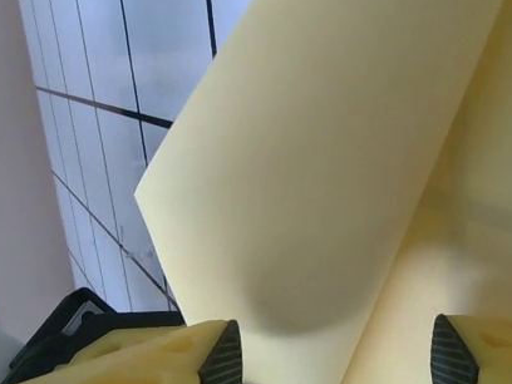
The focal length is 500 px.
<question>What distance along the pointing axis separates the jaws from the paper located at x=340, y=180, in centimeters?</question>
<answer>1.5 centimeters.</answer>
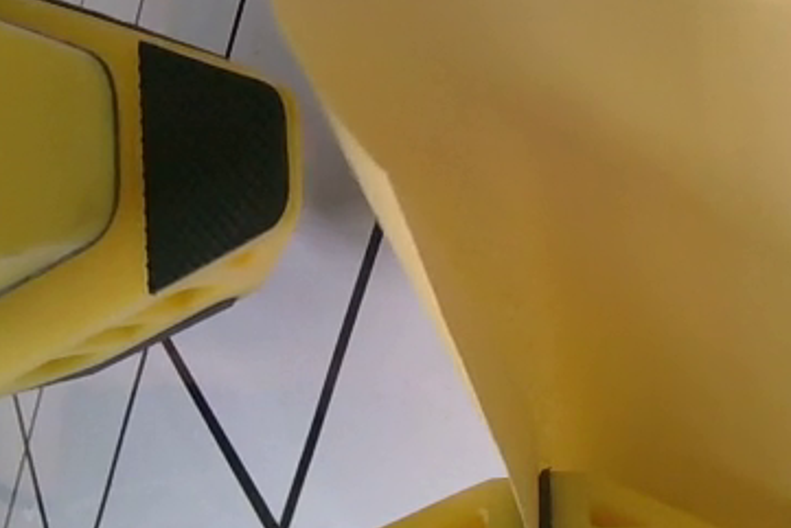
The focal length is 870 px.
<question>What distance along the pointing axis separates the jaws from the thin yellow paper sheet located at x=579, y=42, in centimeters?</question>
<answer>3.7 centimeters.</answer>
